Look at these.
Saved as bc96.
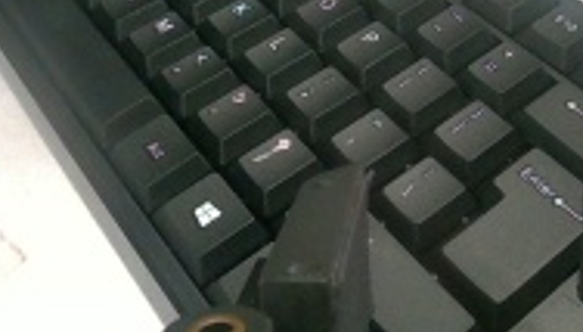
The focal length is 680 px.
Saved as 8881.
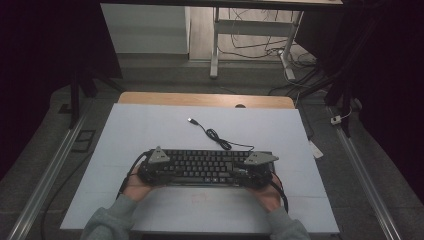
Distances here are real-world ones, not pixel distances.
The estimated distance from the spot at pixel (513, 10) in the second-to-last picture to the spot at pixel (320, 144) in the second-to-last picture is 6 centimeters.
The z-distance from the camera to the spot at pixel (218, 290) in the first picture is 14 centimeters.
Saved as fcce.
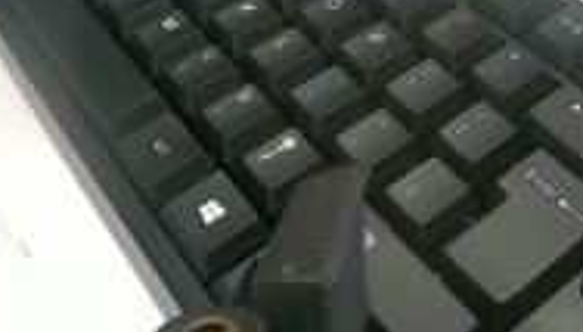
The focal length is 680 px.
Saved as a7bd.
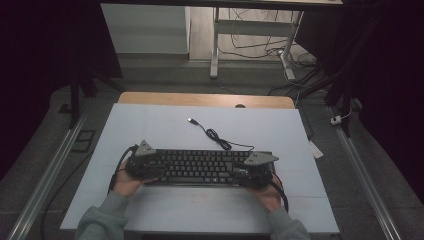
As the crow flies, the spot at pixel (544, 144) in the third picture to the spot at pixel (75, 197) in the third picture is 12 centimeters.
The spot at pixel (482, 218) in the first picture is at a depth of 13 centimeters.
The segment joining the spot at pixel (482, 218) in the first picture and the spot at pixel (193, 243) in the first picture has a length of 6 centimeters.
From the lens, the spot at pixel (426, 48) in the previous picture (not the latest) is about 17 centimeters away.
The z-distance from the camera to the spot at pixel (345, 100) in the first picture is 16 centimeters.
